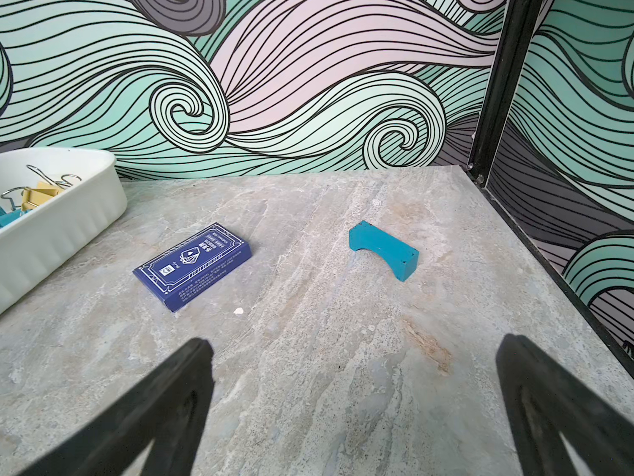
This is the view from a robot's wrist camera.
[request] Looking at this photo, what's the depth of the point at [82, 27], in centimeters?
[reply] 40.1
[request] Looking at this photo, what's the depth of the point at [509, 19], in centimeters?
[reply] 35.5
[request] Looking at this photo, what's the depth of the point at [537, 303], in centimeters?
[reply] 27.2
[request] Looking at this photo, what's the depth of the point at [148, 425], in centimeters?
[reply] 7.1
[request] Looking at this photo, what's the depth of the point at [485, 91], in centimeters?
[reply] 42.2
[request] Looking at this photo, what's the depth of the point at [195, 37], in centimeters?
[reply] 40.4
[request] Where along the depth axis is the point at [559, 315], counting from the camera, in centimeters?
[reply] 26.0
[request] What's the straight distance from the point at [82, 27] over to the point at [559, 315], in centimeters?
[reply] 64.6
